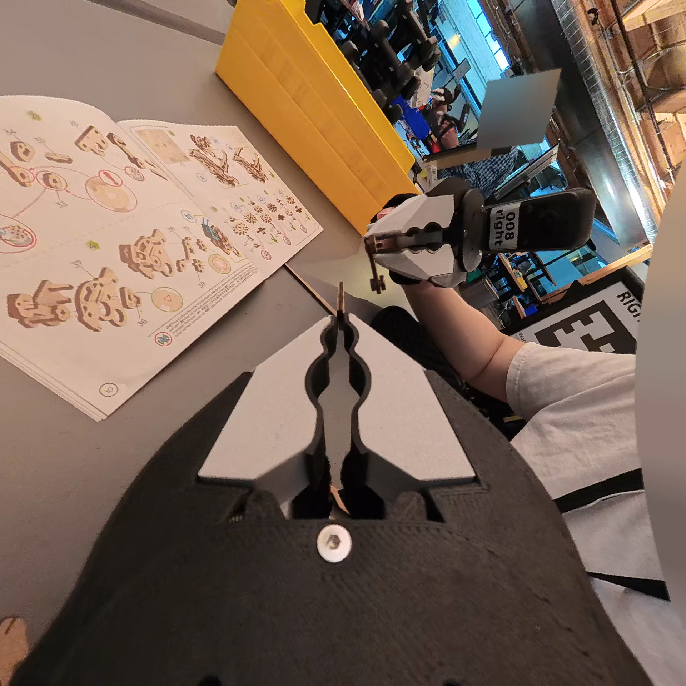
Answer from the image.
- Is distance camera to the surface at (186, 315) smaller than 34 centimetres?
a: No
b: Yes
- b: Yes
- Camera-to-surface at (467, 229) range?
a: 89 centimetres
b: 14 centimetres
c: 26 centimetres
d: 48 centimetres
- c: 26 centimetres
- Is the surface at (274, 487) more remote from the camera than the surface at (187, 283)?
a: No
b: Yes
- a: No
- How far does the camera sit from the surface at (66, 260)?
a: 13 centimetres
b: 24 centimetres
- a: 13 centimetres
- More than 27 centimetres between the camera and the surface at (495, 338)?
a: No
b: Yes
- b: Yes
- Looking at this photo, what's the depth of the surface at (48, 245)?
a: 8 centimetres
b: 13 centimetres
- b: 13 centimetres
